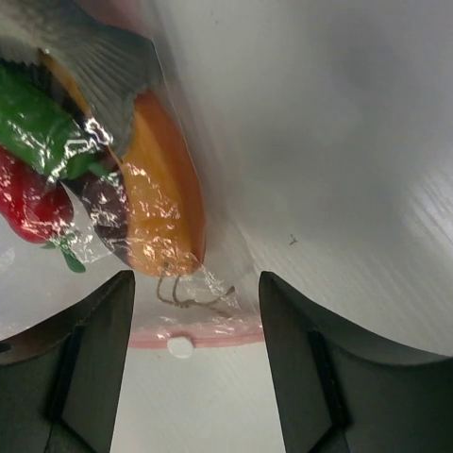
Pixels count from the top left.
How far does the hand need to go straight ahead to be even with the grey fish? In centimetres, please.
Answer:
7.2 centimeters
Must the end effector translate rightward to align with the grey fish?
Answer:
no
